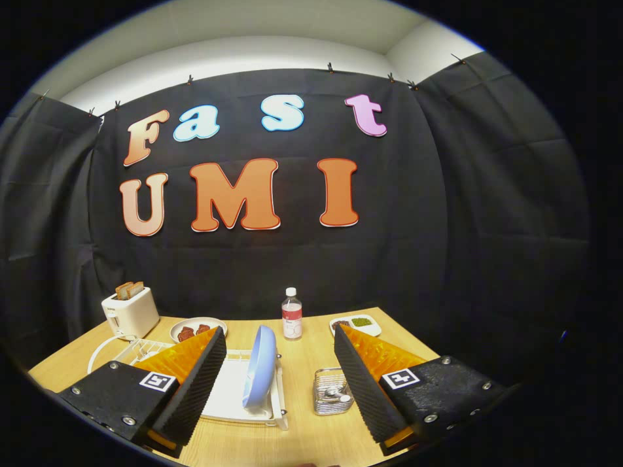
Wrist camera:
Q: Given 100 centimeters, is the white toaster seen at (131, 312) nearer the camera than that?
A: Yes.
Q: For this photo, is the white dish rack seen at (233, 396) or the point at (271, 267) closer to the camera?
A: The white dish rack seen at (233, 396).
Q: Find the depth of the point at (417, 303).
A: 84.3 centimeters.
